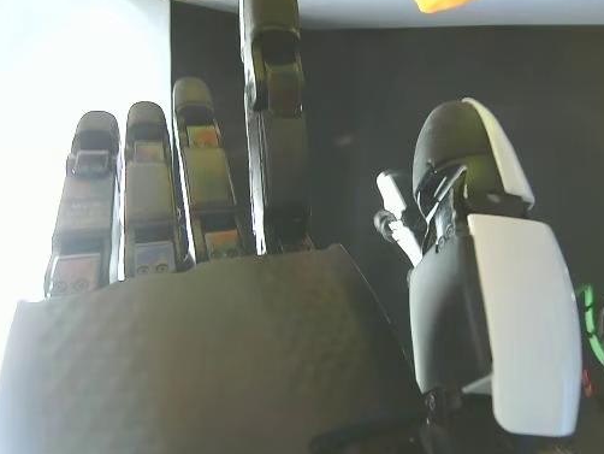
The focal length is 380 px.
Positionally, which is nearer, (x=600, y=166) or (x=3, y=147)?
(x=3, y=147)

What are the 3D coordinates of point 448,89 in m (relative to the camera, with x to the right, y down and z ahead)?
(0.244, -0.229, 0.621)

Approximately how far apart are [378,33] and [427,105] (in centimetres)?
14.8

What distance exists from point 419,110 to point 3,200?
0.595 m

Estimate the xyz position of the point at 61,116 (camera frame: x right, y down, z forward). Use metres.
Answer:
(-0.238, -0.110, 0.370)

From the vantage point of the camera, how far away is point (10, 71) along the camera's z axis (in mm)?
331

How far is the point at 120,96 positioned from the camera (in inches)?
15.93

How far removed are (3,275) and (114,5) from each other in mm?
293

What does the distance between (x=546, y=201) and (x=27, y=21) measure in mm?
738

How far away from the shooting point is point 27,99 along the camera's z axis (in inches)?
13.64

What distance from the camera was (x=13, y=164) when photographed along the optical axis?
0.354m

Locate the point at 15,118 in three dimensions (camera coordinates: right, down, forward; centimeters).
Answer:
(-26.8, -10.1, 34.5)

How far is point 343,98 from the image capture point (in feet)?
2.228

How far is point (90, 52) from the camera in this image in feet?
1.217

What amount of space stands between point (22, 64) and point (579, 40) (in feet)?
2.328

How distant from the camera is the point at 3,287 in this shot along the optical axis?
375 mm

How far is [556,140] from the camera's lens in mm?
591

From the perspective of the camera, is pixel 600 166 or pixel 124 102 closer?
pixel 124 102

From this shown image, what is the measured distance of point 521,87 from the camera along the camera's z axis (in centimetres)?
58.3

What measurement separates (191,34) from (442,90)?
16.01 inches

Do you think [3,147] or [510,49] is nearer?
[3,147]
